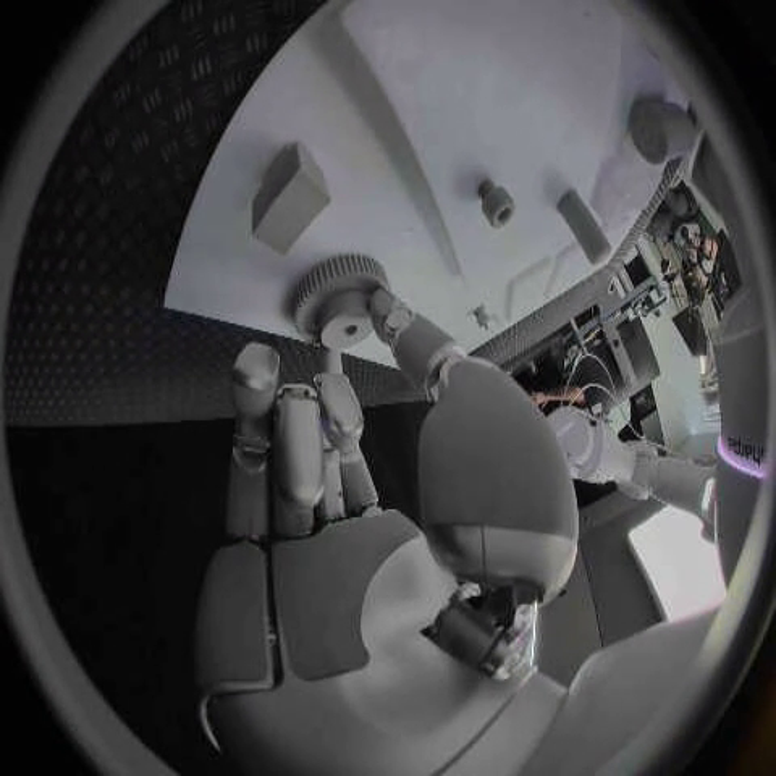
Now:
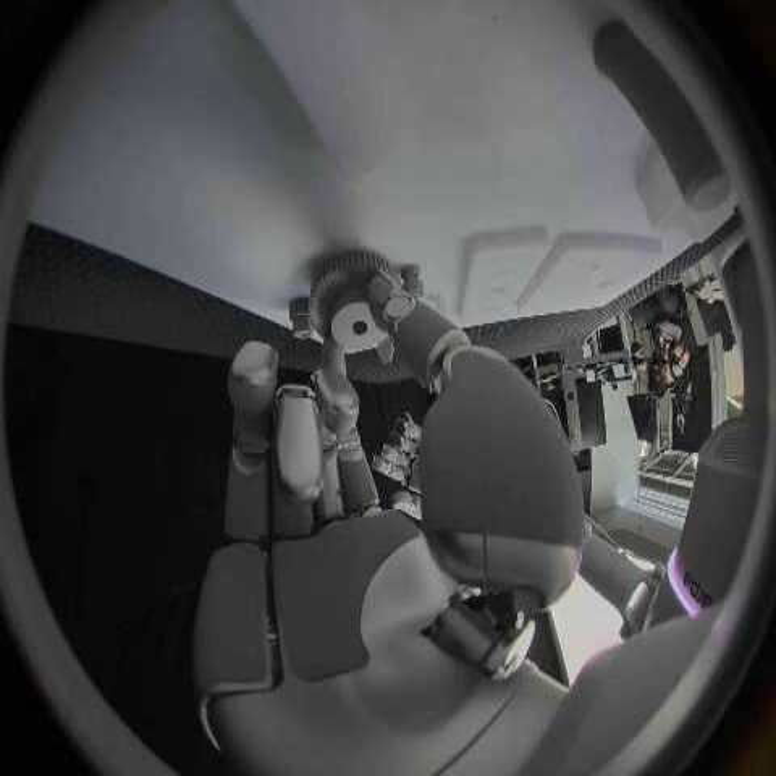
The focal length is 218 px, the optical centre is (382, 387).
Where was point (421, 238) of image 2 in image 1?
[489, 287]
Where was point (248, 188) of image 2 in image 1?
[416, 292]
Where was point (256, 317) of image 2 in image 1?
[381, 364]
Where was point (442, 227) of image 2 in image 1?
[499, 278]
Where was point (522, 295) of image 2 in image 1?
[548, 288]
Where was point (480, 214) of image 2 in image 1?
[517, 264]
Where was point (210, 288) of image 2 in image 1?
[367, 351]
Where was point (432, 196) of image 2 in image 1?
[495, 268]
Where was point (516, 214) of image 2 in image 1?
[535, 255]
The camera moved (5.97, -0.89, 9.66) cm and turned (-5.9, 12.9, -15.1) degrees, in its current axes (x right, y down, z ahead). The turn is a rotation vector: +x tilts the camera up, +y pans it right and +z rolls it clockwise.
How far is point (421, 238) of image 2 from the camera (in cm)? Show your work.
In image 1: (489, 287)
Lens distortion: too large to triangulate
Estimated depth ≈ 10.9 cm
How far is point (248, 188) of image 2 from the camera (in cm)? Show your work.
In image 1: (416, 292)
Lens distortion: too large to triangulate
Estimated depth ≈ 6.2 cm
